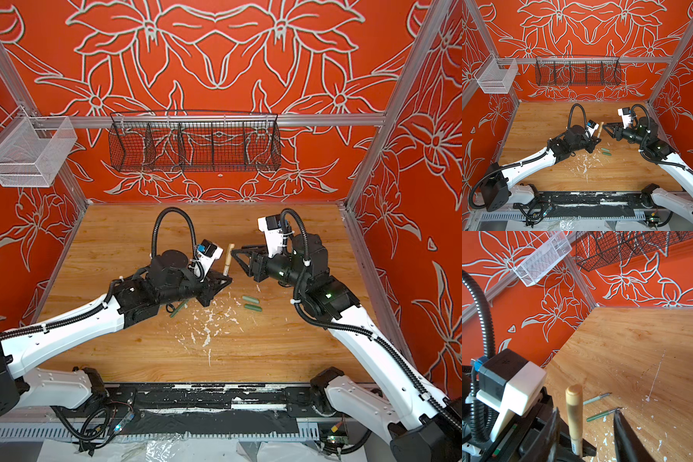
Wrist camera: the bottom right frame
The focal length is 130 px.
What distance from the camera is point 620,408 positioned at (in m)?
0.384

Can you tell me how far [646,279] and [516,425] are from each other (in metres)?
0.632

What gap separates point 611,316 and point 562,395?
46.1cm

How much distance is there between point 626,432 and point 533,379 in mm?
80

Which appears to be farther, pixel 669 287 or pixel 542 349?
pixel 542 349

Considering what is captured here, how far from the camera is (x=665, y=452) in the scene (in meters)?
0.277

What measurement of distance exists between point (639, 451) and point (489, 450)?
0.491 ft

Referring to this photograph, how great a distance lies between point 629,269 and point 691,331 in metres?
0.346

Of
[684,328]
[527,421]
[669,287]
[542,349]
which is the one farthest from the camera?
[542,349]

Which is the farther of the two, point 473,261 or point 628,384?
point 473,261

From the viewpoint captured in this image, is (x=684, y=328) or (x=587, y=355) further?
(x=587, y=355)

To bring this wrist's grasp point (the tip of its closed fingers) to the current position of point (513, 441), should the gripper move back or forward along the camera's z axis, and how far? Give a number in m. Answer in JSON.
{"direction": "forward", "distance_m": 0.046}

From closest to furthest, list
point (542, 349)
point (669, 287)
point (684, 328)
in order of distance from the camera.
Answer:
1. point (684, 328)
2. point (669, 287)
3. point (542, 349)

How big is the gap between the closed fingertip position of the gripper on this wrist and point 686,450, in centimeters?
31.7

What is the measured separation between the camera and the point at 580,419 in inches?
3.94

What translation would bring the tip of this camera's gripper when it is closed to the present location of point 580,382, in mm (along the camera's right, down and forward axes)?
(8, 94, 453)

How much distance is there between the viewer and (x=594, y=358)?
58.7cm

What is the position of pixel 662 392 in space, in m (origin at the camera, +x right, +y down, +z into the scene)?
(0.239, 0.120, 0.347)

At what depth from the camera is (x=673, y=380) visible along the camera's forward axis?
349 mm

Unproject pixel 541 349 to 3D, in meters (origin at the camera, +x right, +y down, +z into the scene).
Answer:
(-0.213, 0.018, 0.799)

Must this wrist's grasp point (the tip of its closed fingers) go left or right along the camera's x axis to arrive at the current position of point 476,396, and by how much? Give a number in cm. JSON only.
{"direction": "left", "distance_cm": 10.1}

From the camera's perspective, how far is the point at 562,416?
0.496 m

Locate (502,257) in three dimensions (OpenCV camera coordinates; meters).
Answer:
(-0.339, -0.382, 0.607)

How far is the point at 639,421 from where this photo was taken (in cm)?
34.0

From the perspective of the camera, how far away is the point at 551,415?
0.087 m

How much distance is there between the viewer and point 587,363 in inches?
23.51

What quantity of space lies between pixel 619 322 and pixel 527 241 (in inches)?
23.22
